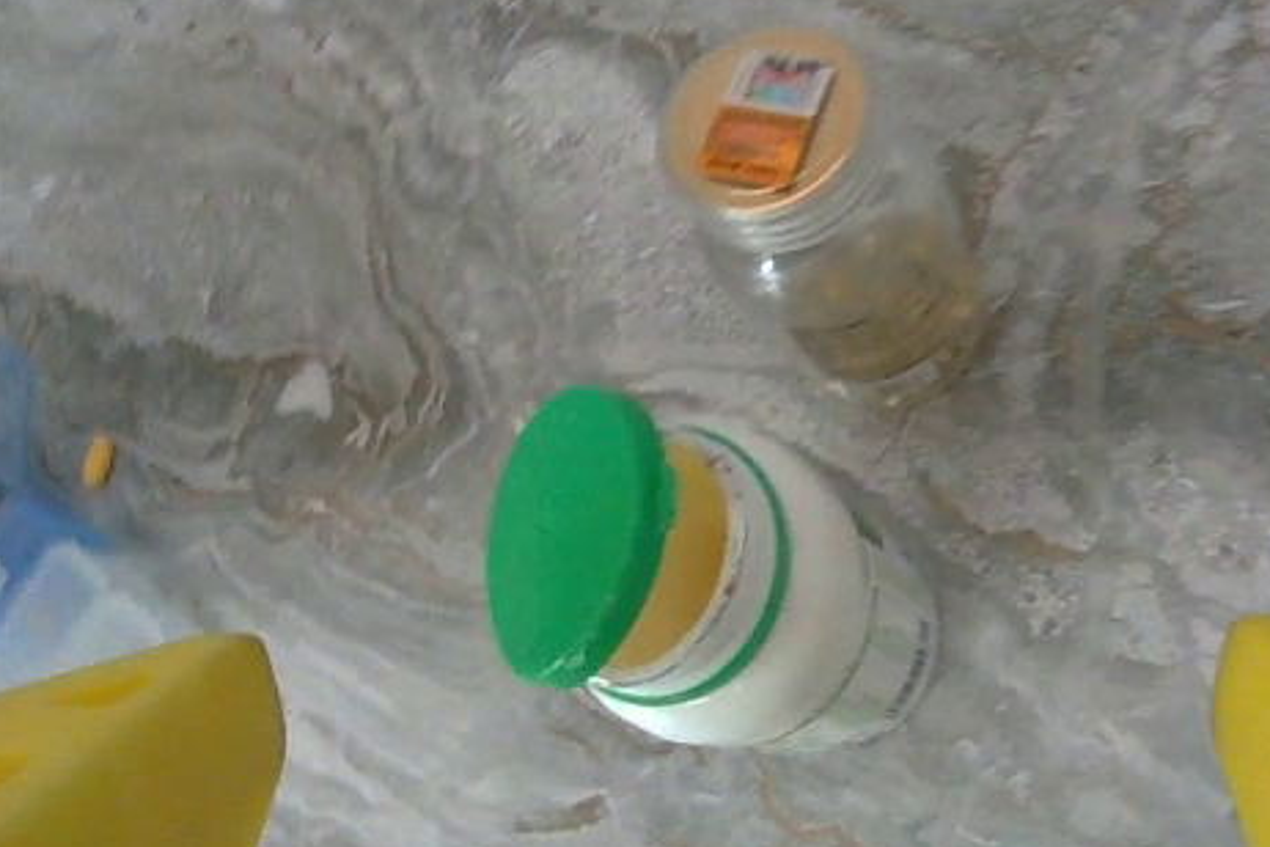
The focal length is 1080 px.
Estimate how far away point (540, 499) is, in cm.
14.9
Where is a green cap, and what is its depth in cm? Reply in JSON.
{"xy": [586, 488], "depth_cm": 14.2}
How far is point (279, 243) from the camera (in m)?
0.35
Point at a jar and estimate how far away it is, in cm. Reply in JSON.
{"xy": [680, 570], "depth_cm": 13.8}
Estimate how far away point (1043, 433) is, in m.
0.24
